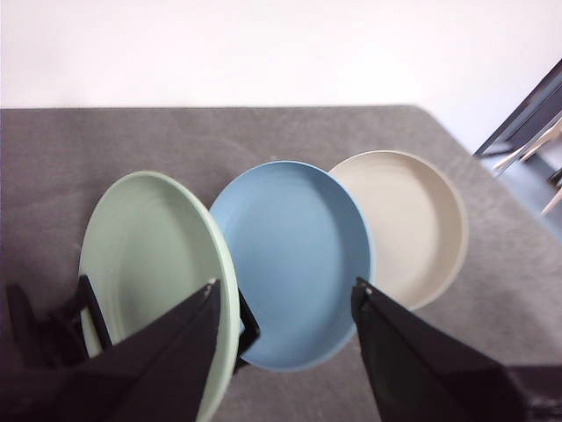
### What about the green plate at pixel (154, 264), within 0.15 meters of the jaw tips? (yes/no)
no

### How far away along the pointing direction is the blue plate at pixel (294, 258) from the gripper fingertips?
About 240 millimeters.

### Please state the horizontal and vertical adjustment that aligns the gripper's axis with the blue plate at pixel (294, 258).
7 millimeters right, 111 millimeters down.

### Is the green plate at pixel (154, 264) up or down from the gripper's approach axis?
Down.

